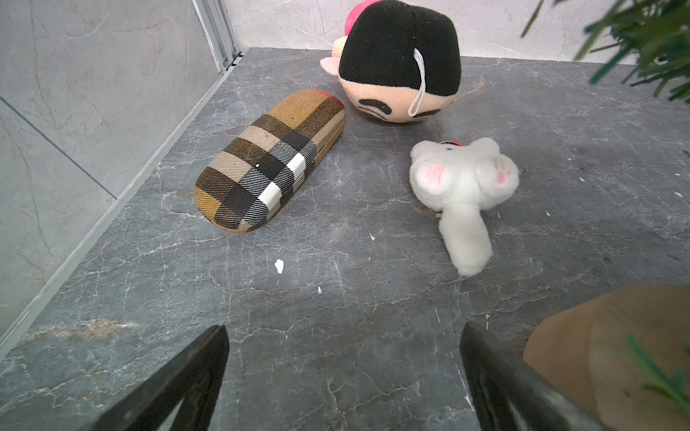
[request] Could you estimate how far the white soft toy seen at x=463, y=187 is from the camera?
[reply] about 16.7 cm
[request] At what distance from the camera does the spot at x=74, y=342 appear?
[reply] about 14.9 cm
[request] please estimate depth for the checked case seen at x=273, y=160
[reply] about 18.8 cm
[request] Estimate depth: the spot at x=212, y=316.
[reply] about 15.5 cm
[request] Could you estimate how far the spot at x=327, y=264 is from the camera?
[reply] about 17.3 cm
[request] I need the actual distance from the white soft toy seen at x=463, y=187 to the spot at x=327, y=264, not the on-screen one.
[reply] about 10.8 cm
